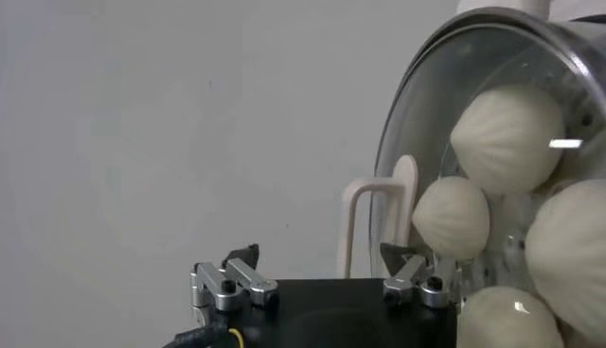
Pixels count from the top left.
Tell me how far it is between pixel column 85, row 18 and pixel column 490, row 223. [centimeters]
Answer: around 61.5 cm
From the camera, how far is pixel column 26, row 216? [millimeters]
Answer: around 502 mm
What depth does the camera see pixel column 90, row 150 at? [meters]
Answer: around 0.497 m
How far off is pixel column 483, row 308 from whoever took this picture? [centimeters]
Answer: around 21.5 cm
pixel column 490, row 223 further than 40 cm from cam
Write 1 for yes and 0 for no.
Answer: 0
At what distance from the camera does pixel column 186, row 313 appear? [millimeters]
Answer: around 531 mm
